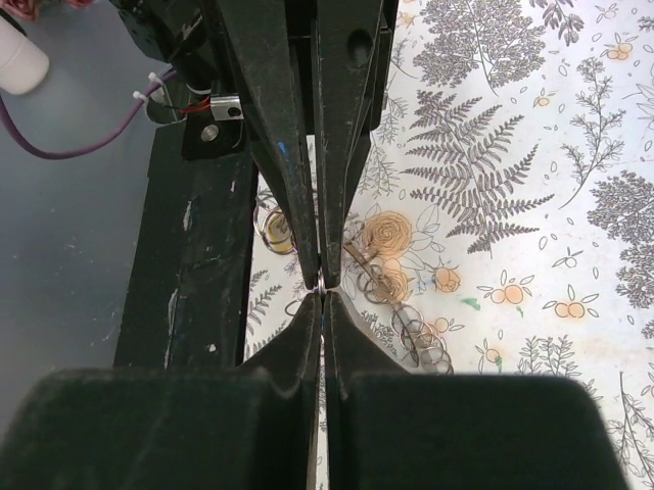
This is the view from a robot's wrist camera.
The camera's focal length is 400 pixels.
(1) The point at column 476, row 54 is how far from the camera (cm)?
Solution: That's 34.3 centimeters.
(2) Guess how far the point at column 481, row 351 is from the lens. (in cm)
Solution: Close to 25.7 centimeters.
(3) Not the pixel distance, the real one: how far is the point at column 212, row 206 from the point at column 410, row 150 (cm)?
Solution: approx 18.7 centimeters
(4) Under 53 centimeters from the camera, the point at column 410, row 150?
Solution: Yep
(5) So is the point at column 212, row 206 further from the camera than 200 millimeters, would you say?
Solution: Yep
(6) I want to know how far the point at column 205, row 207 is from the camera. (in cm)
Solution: I'd estimate 37.7 centimeters.
